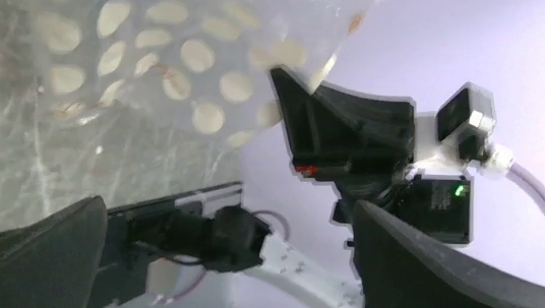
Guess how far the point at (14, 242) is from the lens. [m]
0.094 meters
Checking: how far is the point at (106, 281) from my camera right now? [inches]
20.7 inches
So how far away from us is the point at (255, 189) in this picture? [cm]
92.5 centimeters
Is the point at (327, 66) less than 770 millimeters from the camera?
yes
